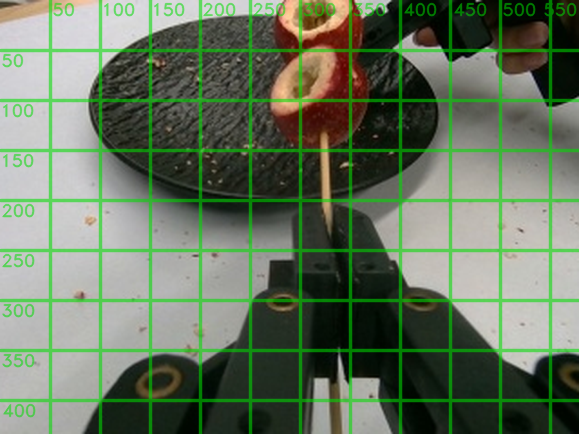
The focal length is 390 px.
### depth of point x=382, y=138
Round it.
~22 centimetres

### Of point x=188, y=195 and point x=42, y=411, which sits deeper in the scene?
Point x=188, y=195

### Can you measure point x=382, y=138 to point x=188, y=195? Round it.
~11 centimetres

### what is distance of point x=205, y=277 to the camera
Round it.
~17 centimetres

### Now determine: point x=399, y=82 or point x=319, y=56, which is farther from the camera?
Point x=399, y=82

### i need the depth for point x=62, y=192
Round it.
~20 centimetres

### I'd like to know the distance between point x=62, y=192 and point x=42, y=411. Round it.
~11 centimetres

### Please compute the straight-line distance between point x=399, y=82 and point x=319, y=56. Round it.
~17 centimetres

